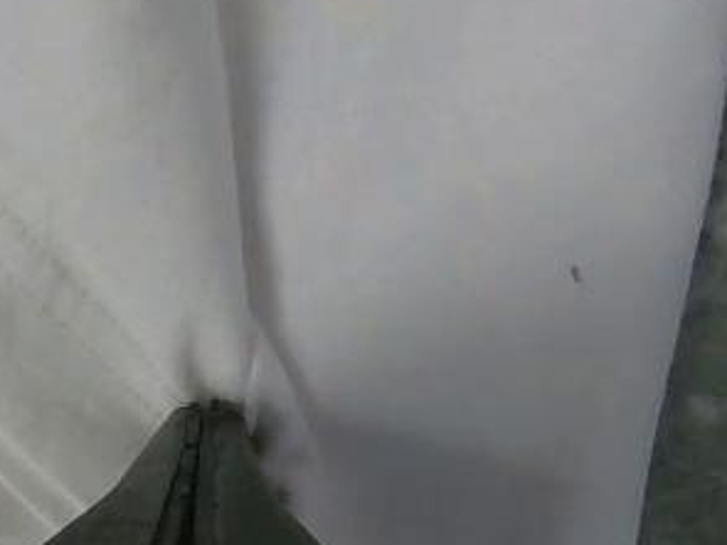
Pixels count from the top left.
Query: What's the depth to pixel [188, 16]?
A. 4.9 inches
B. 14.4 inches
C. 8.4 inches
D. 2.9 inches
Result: A
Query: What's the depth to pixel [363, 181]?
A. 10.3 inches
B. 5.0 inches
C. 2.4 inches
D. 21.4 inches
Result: B
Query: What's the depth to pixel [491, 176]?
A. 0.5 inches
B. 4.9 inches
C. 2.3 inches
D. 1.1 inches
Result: B
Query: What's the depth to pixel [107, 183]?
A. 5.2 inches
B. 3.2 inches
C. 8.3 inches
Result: A
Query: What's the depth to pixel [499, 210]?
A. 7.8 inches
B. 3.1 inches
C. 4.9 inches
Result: C
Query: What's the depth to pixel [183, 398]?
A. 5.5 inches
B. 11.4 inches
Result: A
